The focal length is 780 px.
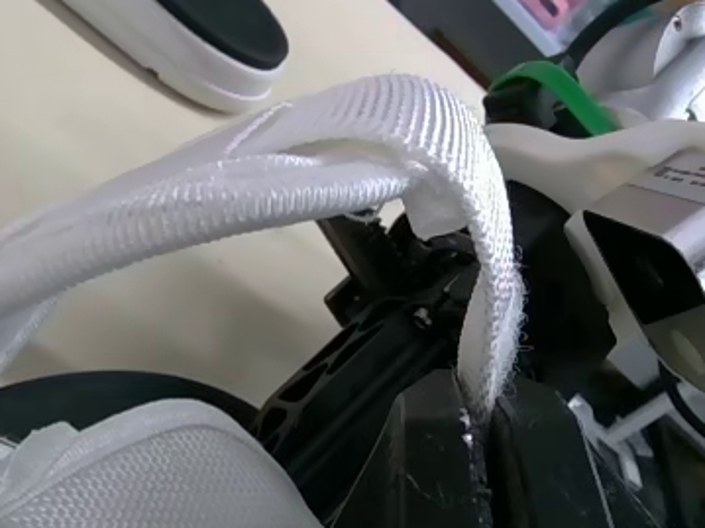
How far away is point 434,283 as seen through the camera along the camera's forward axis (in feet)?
0.546

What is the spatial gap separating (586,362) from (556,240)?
2.6 cm

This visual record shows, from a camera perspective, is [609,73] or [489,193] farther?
[609,73]

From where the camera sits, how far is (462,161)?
0.256ft

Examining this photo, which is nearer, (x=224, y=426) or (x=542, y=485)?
(x=542, y=485)

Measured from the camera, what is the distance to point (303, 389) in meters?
0.160

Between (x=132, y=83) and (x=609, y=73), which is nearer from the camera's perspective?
(x=609, y=73)

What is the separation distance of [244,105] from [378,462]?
0.875 ft

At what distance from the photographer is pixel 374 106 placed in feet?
0.261

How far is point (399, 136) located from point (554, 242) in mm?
92

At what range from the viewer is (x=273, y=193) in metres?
0.069

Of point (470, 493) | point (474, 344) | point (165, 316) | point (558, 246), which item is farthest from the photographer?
point (165, 316)

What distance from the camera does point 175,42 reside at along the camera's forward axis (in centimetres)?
29.7

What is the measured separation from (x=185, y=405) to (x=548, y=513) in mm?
70

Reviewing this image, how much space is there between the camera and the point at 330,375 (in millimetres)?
155

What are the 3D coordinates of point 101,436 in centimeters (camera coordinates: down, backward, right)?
(2.3, -10.4, -3.4)

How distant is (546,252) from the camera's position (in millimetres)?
159

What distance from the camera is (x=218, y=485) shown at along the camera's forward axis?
108mm

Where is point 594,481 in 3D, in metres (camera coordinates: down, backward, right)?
(0.019, -0.066, 0.022)

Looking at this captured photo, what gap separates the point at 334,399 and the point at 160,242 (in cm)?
8.7

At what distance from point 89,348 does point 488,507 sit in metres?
0.150

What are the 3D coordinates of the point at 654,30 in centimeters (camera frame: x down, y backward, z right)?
(-5.9, -19.7, 7.7)

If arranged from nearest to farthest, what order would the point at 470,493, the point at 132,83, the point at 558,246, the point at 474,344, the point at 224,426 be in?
the point at 470,493
the point at 474,344
the point at 224,426
the point at 558,246
the point at 132,83
